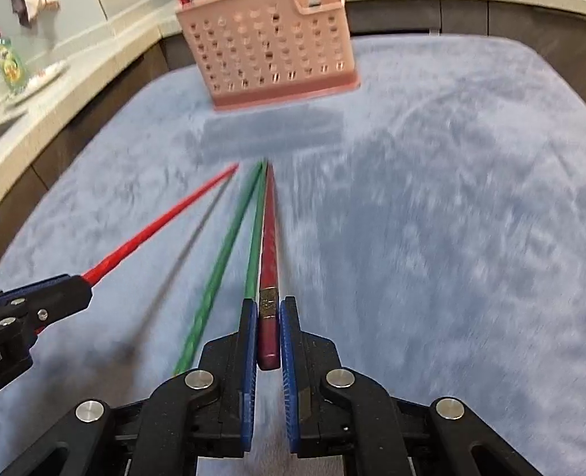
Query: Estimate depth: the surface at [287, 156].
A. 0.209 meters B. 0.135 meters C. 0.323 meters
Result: C
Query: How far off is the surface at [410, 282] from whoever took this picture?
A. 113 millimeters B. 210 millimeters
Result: B
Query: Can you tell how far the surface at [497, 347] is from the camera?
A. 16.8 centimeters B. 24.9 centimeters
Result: A
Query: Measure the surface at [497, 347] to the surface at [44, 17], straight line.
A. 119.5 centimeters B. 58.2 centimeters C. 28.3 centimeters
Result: A
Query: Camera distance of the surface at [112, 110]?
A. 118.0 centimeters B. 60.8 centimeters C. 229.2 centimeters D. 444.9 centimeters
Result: B
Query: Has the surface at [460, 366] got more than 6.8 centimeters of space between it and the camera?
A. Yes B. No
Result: A
